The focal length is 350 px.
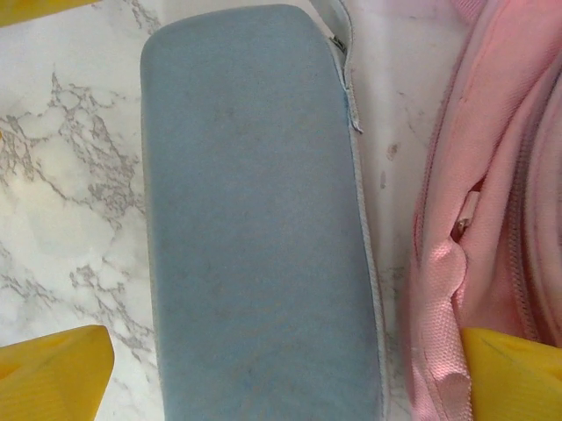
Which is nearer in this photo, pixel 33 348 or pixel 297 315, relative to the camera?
pixel 33 348

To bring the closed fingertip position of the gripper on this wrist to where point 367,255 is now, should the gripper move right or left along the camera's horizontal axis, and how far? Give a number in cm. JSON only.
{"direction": "right", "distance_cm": 2.9}

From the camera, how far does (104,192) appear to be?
16.6 centimetres

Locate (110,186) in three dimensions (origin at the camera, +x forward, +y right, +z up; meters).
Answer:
(0.166, -0.083, 0.013)

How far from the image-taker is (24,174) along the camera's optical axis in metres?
0.173

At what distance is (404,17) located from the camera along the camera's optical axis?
16.1cm

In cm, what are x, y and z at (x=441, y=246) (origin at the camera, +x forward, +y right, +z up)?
(10.2, 4.7, -1.0)

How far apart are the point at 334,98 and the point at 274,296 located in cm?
7.1

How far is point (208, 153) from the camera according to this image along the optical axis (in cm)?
11.9

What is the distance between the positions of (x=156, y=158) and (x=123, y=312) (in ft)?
0.261

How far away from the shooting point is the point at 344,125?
12.1 centimetres

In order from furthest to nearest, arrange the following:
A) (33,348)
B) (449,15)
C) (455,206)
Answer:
(449,15) → (455,206) → (33,348)

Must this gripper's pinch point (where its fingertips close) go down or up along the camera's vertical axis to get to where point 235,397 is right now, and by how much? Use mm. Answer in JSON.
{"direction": "down", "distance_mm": 22}

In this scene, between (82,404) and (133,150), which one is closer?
(82,404)

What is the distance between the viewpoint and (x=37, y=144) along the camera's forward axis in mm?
174

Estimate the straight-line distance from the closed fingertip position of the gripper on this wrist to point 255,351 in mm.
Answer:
20

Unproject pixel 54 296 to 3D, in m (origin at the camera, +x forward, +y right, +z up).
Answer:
(0.163, -0.108, -0.040)

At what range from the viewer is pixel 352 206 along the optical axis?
0.117 m

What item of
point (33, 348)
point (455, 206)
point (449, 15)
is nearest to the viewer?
point (33, 348)

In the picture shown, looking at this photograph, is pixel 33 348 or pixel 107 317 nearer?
pixel 33 348

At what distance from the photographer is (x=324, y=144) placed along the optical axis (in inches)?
4.64

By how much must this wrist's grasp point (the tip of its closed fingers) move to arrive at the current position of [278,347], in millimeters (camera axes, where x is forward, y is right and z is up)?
(16, -1, -6)

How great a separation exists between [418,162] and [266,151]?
7.3cm

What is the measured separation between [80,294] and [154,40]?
11.8 cm

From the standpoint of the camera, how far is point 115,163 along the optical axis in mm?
168

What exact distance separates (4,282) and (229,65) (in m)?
0.151

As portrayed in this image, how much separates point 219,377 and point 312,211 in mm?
61
